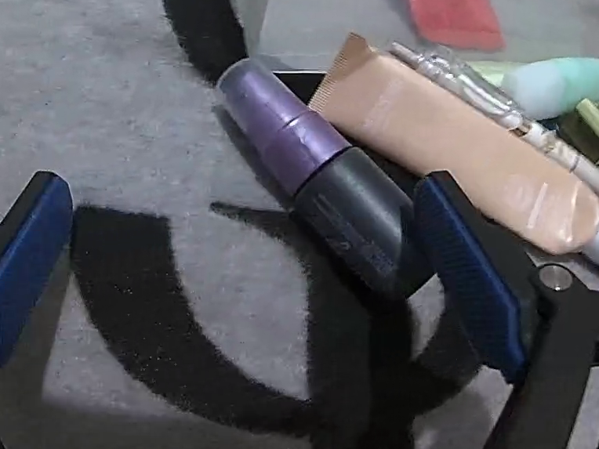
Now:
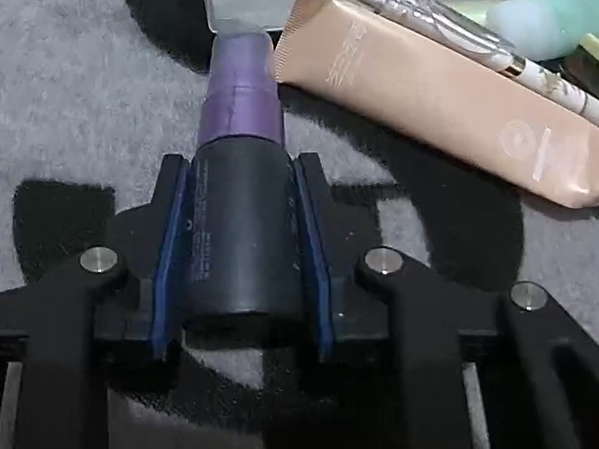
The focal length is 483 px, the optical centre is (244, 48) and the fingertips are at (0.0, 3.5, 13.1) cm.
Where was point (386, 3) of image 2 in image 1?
[421, 63]
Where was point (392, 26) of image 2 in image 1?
[425, 82]
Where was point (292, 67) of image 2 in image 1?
[332, 111]
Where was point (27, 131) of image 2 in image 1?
[77, 155]
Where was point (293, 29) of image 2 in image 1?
[337, 77]
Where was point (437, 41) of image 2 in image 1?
[461, 100]
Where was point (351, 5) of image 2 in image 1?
[391, 61]
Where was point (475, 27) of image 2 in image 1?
[493, 89]
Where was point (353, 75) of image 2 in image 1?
[387, 124]
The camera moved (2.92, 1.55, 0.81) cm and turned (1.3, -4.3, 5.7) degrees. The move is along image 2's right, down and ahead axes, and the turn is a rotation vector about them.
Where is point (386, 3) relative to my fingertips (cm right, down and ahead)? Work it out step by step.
Match in image 1: (421, 63)
Lens distortion: small
Corrected for the turn = (421, 63) rotated by (-1.3, 4.3, -5.7) degrees = (465, 55)
Shift in x = 465 − 386 = 79 px
Pixels from centre = 465 − 244 = 221 px
Depth = (focal length × move right − pixels from centre × move ahead) ÷ shift = (483 × 2.92 − 221 × 0.81) ÷ 79 = (1410.36 − 179.01) ÷ 79 = 1231.35 ÷ 79 = 15.6 cm
Right of the camera = (x − centre x) × depth ÷ focal length = (386 − 244) × 15.6 ÷ 483 = 4.6 cm
Down from the camera = (y − centre y) × depth ÷ focal length = (3 − 48) × 15.6 ÷ 483 = -1.5 cm
Offset = (right, down, depth) − fingertips = (4.6, -1.5, 15.6) − (0.0, 3.5, 13.1) = (4.6, -5.0, 2.5) cm
Between the fingers? no
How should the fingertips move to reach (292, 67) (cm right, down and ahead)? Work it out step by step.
Match in image 1: (332, 111)
Lens distortion: small
Corrected for the turn = (332, 111) rotated by (-1.3, 4.3, -5.7) degrees = (377, 112)
Shift in x = 377 − 292 = 85 px
Pixels from centre = 377 − 244 = 133 px
Depth = (focal length × move right − pixels from centre × move ahead) ÷ shift = (483 × 2.92 − 133 × 0.81) ÷ 85 = (1410.36 − 107.73) ÷ 85 = 1302.63 ÷ 85 = 15.3 cm
Right of the camera = (x − centre x) × depth ÷ focal length = (292 − 244) × 15.3 ÷ 483 = 1.5 cm
Down from the camera = (y − centre y) × depth ÷ focal length = (67 − 48) × 15.3 ÷ 483 = 0.6 cm
Offset = (right, down, depth) − fingertips = (1.5, 0.6, 15.3) − (0.0, 3.5, 13.1) = (1.5, -2.9, 2.2) cm
Between the fingers? no
